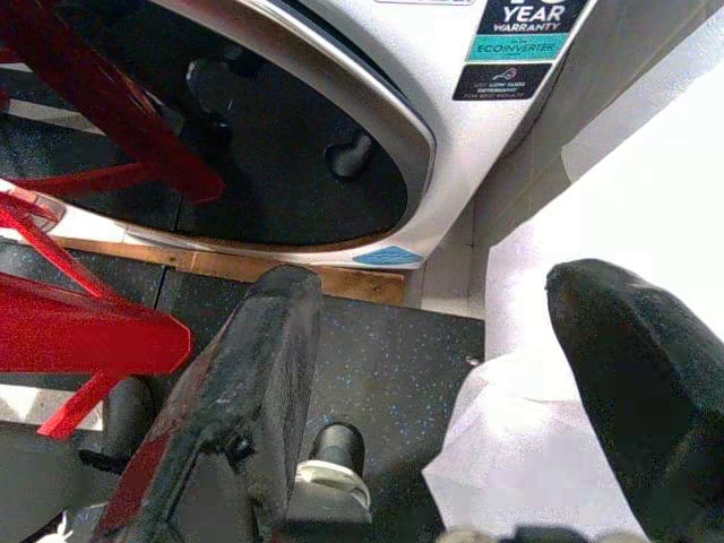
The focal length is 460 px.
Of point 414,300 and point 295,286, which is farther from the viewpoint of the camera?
point 414,300

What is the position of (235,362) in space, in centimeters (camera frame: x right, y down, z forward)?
(-1.8, 1.3, 6.2)

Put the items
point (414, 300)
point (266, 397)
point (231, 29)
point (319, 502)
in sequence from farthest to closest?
point (414, 300), point (319, 502), point (231, 29), point (266, 397)

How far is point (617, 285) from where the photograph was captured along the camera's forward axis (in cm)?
7.9

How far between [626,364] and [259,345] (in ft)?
0.194

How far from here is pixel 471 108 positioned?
263mm

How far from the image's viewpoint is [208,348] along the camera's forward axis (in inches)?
2.62

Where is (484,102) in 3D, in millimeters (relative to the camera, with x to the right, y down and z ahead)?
(68, -98, 258)

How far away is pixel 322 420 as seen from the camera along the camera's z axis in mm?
627

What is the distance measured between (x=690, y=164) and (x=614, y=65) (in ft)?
0.888

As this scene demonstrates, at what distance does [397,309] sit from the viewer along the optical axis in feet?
2.151

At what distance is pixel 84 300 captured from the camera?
490 mm

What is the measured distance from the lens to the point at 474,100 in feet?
0.839

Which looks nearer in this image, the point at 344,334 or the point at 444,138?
the point at 444,138

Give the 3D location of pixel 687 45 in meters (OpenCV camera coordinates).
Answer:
(0.143, -0.101, 0.199)

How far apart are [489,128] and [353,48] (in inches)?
4.57

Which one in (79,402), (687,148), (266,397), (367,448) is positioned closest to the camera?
(266,397)

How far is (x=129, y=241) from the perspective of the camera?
752mm

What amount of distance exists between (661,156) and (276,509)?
0.190 meters

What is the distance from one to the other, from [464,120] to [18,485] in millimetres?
426

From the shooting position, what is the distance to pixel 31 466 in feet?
1.160

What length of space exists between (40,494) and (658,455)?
0.449m
